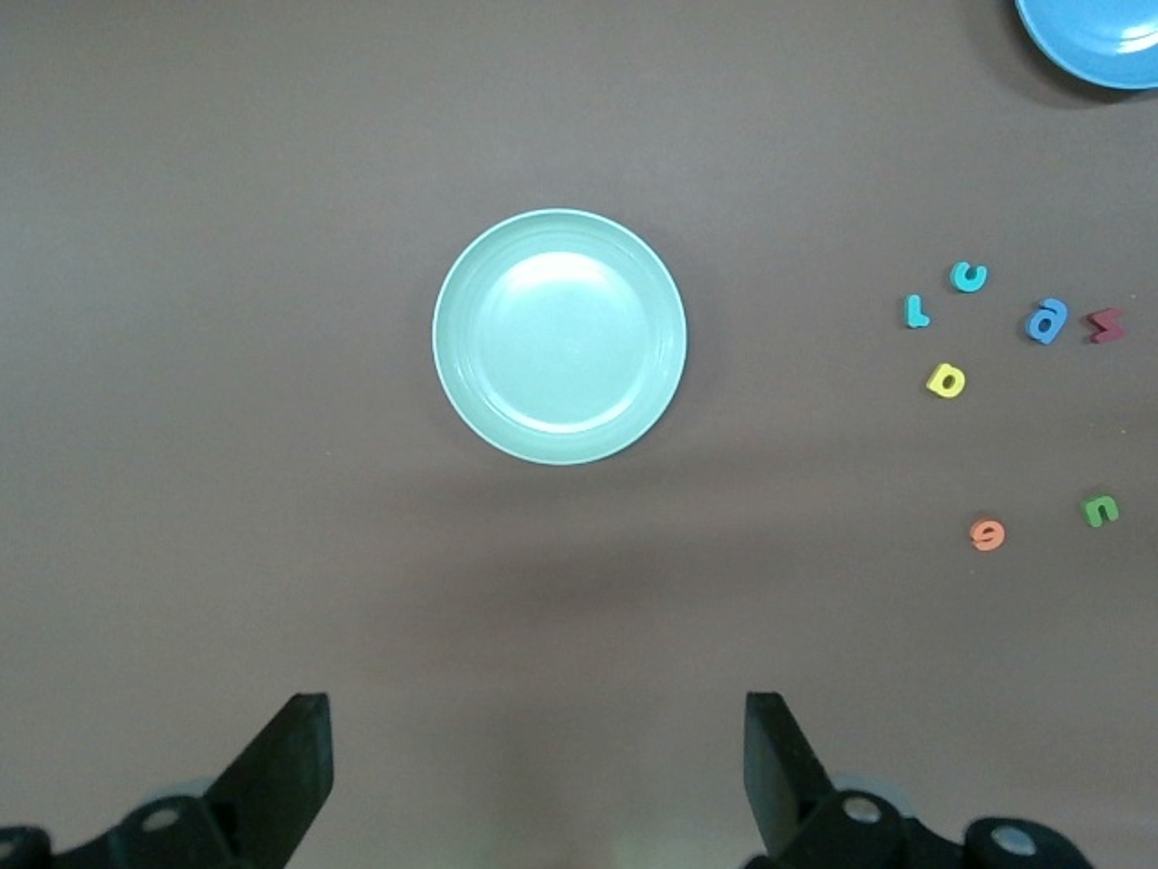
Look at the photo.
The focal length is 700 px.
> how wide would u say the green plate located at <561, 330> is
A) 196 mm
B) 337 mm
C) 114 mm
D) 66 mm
A) 196 mm
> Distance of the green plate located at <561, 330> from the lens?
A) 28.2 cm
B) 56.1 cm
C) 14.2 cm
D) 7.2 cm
B) 56.1 cm
